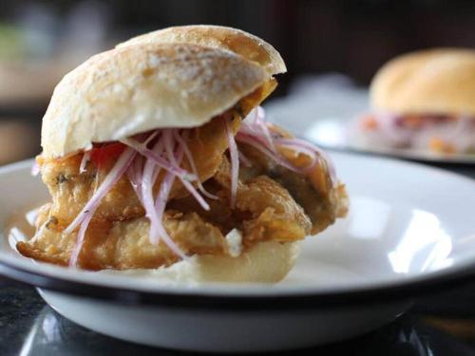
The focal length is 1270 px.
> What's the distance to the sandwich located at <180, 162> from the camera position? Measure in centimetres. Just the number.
49.6
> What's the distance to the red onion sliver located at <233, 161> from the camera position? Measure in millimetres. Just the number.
518
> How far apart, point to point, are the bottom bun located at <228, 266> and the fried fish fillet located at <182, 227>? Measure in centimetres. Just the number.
2.6
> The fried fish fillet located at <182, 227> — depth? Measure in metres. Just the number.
0.492
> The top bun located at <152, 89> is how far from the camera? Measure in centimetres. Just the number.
47.3
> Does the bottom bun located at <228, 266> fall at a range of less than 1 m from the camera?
Yes
